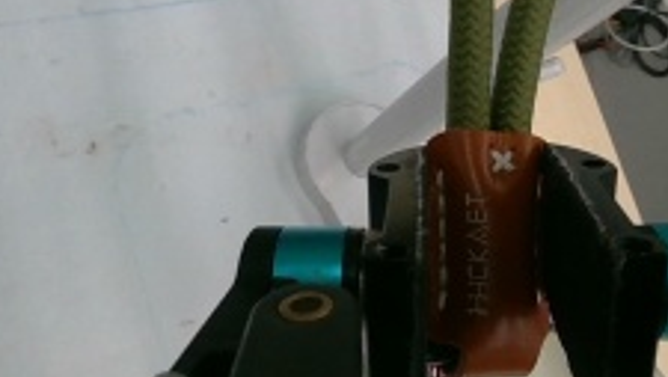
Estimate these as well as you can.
Operator: From where this photo was taken, how far away is the surface at [402, 66], in cm?
Robot: 34.1
Operator: The surface at [1, 96] is how far from the camera, in cm?
Robot: 28.2
Operator: Range to the surface at [247, 117], in cm?
Robot: 31.0
Operator: Give the depth of the surface at [348, 108] relative to the camera. (Unit: cm)
Robot: 31.1
Operator: Camera-to-surface at [179, 146] range, in cm?
Robot: 29.8
Operator: Distance of the surface at [636, 46] from the lens, in cm?
Robot: 123.5
Operator: What is the distance between the camera and the surface at [286, 96], in cm?
Robot: 31.8
Operator: The surface at [247, 117] to the surface at [402, 66], how far, in cm?
Robot: 8.8
